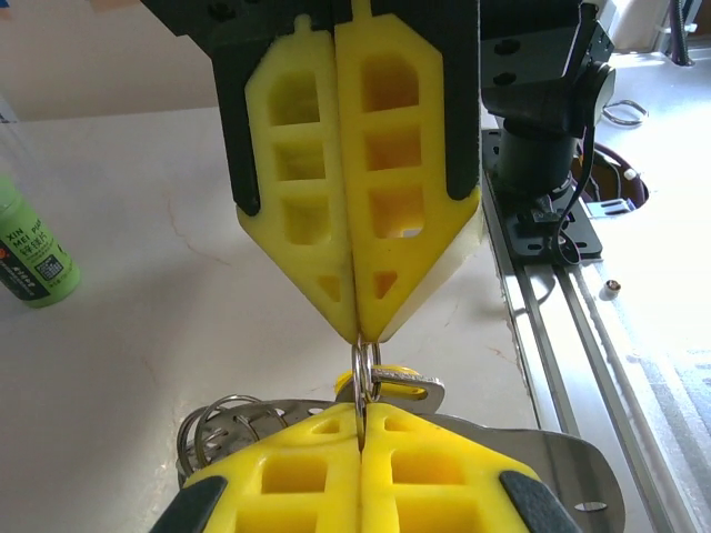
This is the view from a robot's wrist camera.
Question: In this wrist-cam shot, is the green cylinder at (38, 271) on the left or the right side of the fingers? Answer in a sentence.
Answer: To reach the green cylinder at (38, 271), the hand has to go left.

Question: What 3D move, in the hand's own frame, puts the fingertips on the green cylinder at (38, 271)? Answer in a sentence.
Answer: In the end effector's frame, the offset from the fingertips to the green cylinder at (38, 271) is 254 mm left, 80 mm down and 235 mm forward.

